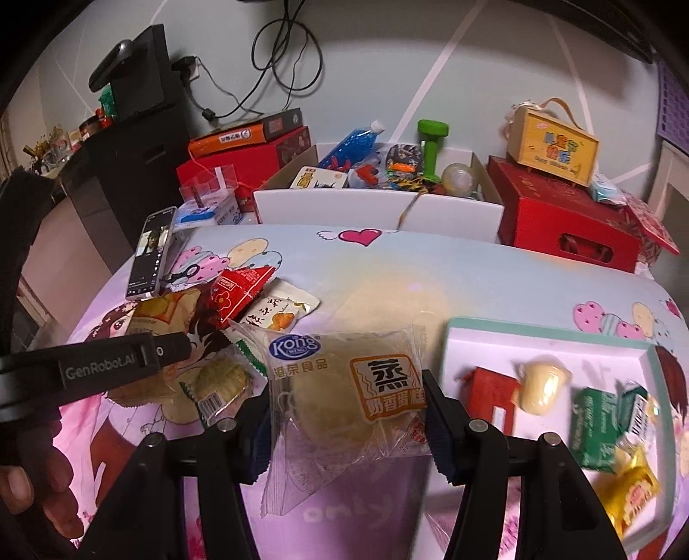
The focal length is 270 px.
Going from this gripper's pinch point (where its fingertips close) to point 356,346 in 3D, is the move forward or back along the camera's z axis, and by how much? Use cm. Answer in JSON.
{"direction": "back", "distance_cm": 2.0}

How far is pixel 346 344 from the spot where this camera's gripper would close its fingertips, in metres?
0.028

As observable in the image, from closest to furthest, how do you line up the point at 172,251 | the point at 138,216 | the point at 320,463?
the point at 320,463, the point at 172,251, the point at 138,216

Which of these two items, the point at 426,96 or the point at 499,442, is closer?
the point at 499,442

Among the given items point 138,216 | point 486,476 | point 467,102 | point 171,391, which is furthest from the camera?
point 138,216

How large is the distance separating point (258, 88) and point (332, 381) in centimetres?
77.9

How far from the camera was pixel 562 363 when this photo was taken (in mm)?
196

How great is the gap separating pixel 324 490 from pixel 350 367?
0.408 ft

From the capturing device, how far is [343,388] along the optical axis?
9.5cm

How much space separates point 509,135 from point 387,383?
2.190 feet

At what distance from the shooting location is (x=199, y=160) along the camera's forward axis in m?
0.504

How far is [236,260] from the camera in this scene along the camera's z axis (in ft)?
1.118

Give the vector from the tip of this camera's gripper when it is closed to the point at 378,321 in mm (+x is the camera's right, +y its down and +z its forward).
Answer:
(27, -20, 126)

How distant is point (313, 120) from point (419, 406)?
716mm

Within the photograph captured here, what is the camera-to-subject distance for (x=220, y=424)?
73 millimetres

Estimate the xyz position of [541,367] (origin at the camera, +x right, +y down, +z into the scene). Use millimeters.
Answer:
(153, 50, 165)

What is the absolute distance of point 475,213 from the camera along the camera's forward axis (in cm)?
34.4

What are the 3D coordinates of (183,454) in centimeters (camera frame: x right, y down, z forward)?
(-5.2, 4.7, 6.1)

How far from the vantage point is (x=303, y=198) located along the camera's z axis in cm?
39.9

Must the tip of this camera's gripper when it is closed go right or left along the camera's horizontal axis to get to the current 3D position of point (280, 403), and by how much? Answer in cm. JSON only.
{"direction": "left", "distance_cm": 2.7}

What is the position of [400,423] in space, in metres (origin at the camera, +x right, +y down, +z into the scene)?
(0.019, 0.045, 0.091)

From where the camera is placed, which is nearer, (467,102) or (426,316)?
(426,316)

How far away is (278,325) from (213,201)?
420 mm

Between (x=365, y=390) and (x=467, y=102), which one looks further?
(x=467, y=102)

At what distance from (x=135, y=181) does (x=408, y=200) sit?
0.628 m

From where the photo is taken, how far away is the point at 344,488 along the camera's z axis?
0.157 m

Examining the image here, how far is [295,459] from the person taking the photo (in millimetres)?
88
